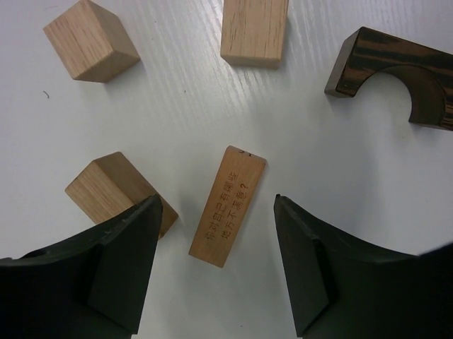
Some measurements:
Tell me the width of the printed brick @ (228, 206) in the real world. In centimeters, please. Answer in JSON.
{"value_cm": 2.5}
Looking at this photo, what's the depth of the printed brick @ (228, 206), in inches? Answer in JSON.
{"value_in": 6.6}
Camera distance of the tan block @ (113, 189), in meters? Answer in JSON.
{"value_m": 0.157}
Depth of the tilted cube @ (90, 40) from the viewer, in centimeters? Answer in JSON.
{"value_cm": 14.0}
